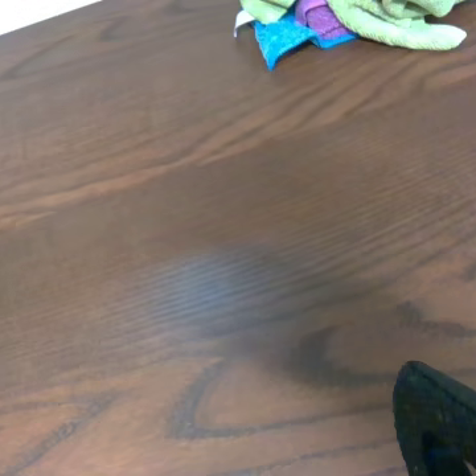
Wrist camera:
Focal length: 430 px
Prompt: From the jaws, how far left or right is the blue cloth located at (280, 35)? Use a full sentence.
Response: Taken left-right from the claw, the blue cloth is located 10.1 cm right.

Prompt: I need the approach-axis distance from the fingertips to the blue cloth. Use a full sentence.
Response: Along the gripper's pointing direction, the blue cloth lies ahead of the fingertips by 42.1 cm.

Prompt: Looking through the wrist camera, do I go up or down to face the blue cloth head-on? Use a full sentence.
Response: In the wrist camera image, pointing straight at the blue cloth requires the gripper to move up.

